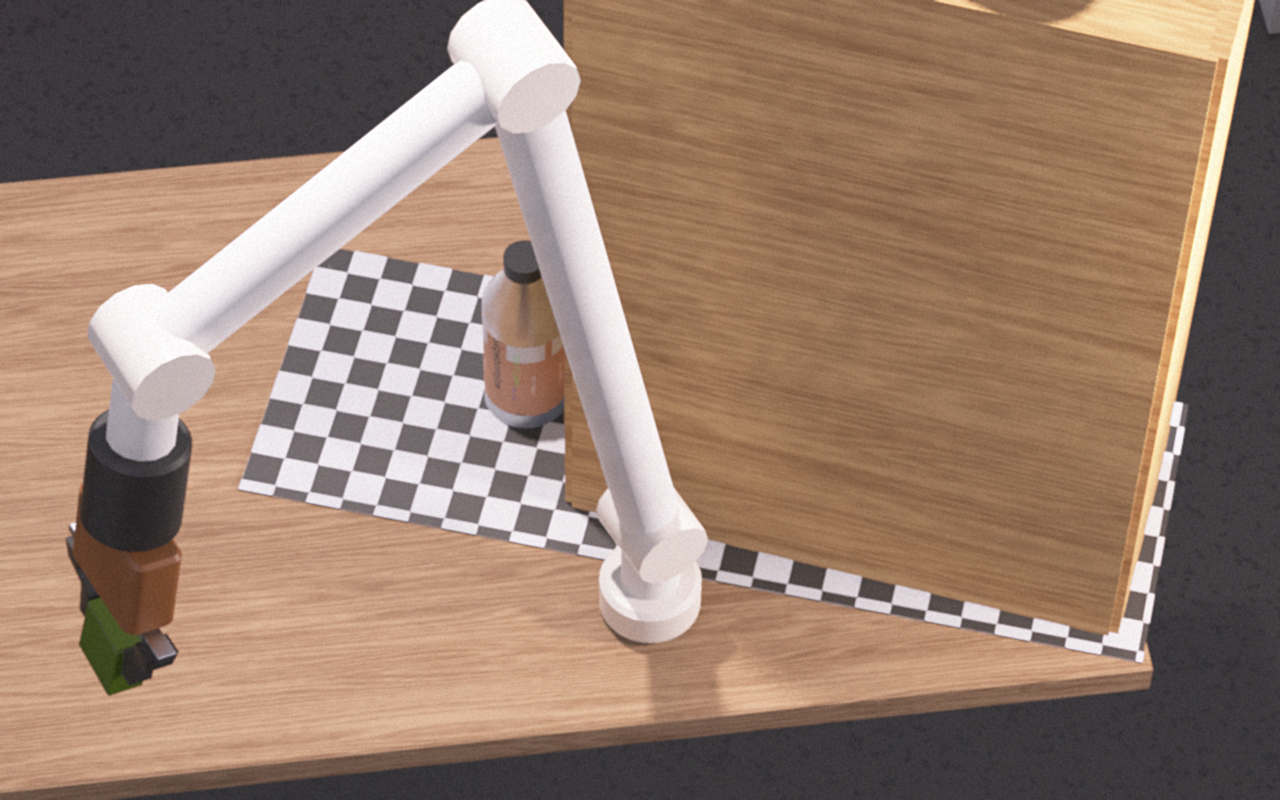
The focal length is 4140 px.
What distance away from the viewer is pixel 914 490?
2.86 metres

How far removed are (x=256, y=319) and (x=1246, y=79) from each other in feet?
5.37

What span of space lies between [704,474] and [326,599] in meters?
0.28

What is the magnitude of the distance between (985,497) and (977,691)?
15.5cm

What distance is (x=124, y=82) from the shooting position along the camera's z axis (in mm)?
4387

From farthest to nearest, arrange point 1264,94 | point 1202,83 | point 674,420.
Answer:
point 1264,94 > point 674,420 > point 1202,83

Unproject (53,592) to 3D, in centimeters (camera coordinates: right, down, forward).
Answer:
(-41.8, 13.7, 294.8)

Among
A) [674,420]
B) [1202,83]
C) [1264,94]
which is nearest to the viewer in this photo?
[1202,83]

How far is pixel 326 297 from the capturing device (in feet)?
10.20

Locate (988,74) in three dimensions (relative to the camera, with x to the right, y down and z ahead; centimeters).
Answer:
(21.1, -19.7, 250.6)

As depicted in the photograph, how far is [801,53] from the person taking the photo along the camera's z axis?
2539mm

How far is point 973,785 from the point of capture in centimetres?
388.3

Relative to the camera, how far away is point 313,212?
2.40 metres

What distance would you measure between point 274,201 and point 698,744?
942 mm

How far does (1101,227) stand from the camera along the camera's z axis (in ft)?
8.49

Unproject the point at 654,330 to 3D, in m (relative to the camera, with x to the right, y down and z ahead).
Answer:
(0.010, -0.047, 2.802)

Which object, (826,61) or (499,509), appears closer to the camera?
(826,61)

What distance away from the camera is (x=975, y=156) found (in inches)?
101.14

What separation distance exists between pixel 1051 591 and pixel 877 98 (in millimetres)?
503

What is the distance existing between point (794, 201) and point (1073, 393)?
9.29 inches

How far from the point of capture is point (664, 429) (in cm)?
288.9

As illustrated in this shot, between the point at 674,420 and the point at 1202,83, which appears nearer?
the point at 1202,83
